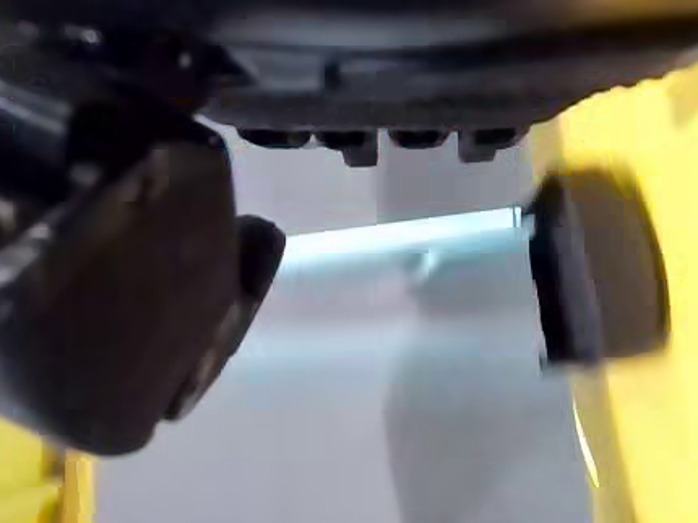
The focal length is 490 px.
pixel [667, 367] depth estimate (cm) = 25.6
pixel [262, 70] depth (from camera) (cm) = 5.9
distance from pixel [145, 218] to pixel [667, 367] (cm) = 27.9
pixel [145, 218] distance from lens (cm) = 5.6
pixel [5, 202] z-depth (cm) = 4.9
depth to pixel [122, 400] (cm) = 6.6
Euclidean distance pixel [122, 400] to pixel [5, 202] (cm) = 3.0
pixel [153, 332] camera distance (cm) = 6.6
